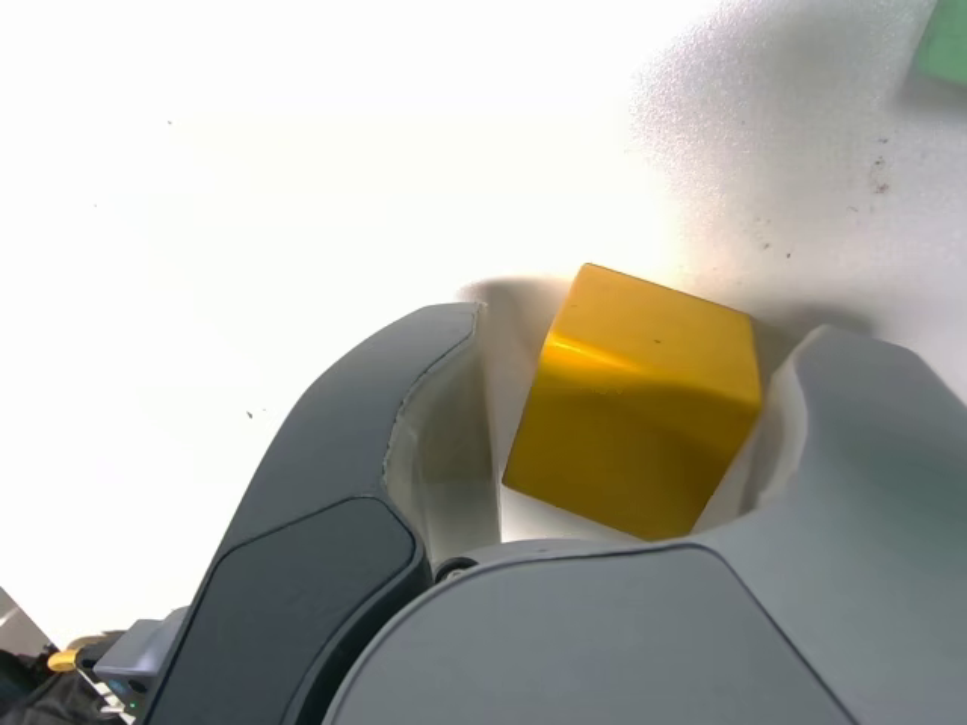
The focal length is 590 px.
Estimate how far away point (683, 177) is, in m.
0.126
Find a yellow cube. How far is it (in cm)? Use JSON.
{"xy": [642, 401], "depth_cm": 10.7}
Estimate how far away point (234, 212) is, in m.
0.166
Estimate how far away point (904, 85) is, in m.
0.106
